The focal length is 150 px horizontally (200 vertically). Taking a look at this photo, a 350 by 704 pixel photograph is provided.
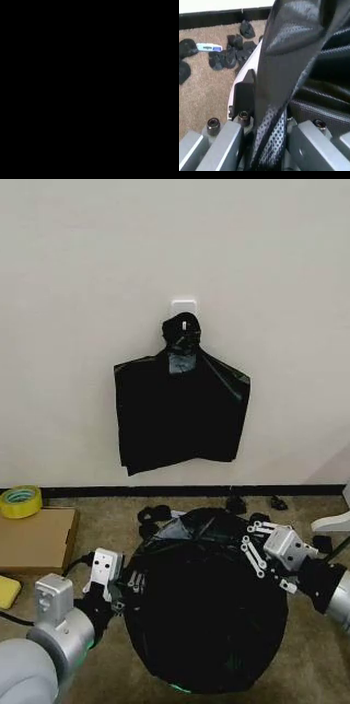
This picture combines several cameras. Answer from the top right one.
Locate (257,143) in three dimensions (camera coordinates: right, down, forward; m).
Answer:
(-0.004, 0.024, 0.084)

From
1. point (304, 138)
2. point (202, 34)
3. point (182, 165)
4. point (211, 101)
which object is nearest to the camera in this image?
point (182, 165)

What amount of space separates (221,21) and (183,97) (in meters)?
0.28

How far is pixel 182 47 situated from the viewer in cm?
47.9

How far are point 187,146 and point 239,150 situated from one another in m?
0.03

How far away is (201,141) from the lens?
0.244 ft

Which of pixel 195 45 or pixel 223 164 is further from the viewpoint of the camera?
pixel 195 45

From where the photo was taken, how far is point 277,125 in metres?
0.09

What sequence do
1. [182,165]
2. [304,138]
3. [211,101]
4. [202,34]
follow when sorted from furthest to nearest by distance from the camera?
[202,34] → [211,101] → [304,138] → [182,165]

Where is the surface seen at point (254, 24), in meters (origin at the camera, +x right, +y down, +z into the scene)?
(-0.044, -0.206, 0.671)

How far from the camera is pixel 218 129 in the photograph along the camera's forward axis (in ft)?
0.29

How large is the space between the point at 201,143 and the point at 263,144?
0.03m

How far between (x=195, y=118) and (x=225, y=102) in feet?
0.32

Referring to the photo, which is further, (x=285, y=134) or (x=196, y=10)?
(x=196, y=10)

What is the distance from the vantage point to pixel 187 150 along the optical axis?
0.07 m

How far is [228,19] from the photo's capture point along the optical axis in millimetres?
595

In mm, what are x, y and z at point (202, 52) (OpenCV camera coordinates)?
(-221, -89, 509)

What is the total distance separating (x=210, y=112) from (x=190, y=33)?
0.24 meters

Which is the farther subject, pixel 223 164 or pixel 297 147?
pixel 297 147

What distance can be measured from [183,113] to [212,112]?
3.31 inches

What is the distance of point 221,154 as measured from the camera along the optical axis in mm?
66

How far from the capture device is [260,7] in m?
0.65

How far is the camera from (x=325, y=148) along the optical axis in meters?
0.07
